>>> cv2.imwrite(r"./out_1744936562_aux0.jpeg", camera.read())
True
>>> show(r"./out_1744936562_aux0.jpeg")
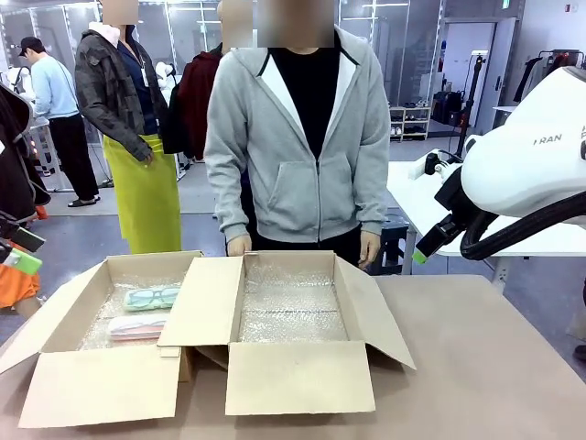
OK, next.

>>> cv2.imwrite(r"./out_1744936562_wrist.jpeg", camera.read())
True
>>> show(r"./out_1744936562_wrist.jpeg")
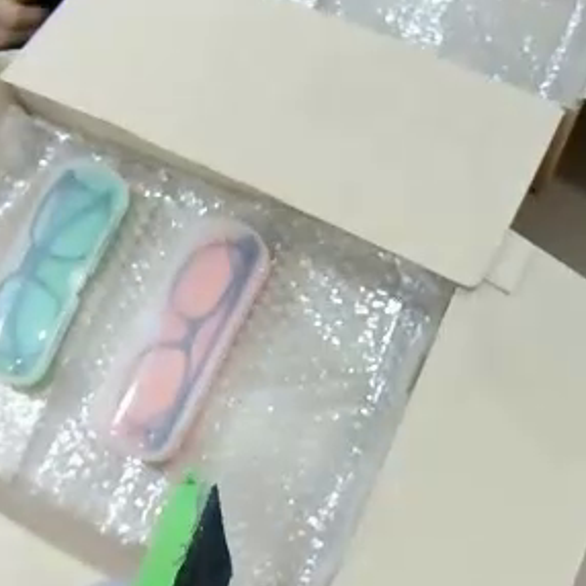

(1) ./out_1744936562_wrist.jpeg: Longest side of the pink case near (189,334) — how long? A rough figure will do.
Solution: 16 cm.
